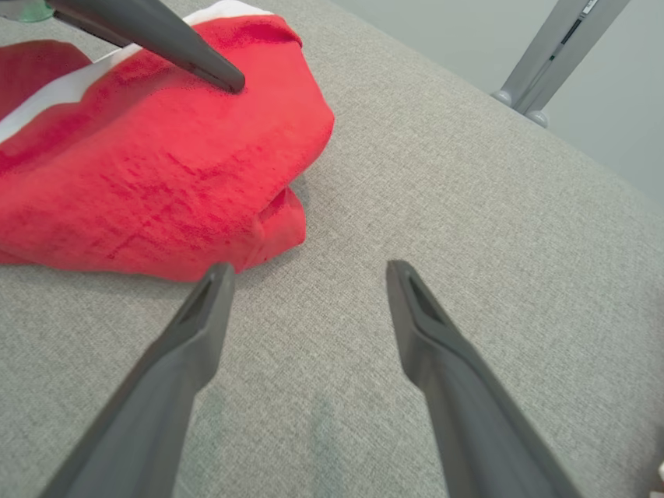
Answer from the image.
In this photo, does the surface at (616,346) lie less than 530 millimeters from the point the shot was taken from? Yes.
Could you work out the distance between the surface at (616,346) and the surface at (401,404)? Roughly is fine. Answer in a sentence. I'd say 136 millimeters.
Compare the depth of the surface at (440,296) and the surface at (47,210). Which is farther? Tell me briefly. Probably the surface at (440,296).
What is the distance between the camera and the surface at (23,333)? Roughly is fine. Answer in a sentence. That's 160 millimeters.
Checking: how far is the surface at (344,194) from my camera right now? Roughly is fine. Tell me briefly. Maybe 232 millimeters.
